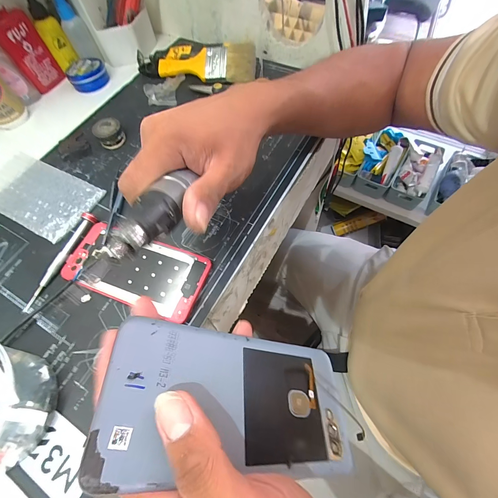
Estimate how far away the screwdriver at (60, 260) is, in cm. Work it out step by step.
Opposite edges: (93, 216), (22, 310)
True size across the view ≈ 13.1 cm
Apparent size = sqrt((93 - 22)^2 + (310 - 216)^2) = 118 px
Focal length ≈ 270 px
Depth = focal length * true size / apparent size = 270 * 13.1 / 118 = 30.0 cm
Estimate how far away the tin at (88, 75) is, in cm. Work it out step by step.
Opposite edges: (66, 76), (109, 76)
True size across the view ≈ 7.2 cm
Apparent size = 109 - 66 = 43 px
Depth = focal length * true size / apparent size = 270 * 7.2 / 43 = 45.2 cm
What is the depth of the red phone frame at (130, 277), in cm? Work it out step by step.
Opposite edges: (75, 248), (200, 293)
True size across the view ≈ 14.4 cm
Apparent size = sqrt((200 - 75)^2 + (293 - 248)^2) = 133 px
Depth = focal length * true size / apparent size = 270 * 14.4 / 133 = 29.2 cm
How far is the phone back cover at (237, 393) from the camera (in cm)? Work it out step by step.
Opposite edges: (79, 467), (349, 443)
True size across the view ≈ 16.0 cm
Apparent size = sqrt((349 - 79)^2 + (467 - 443)^2) = 271 px
Depth = focal length * true size / apparent size = 270 * 16.0 / 271 = 15.9 cm
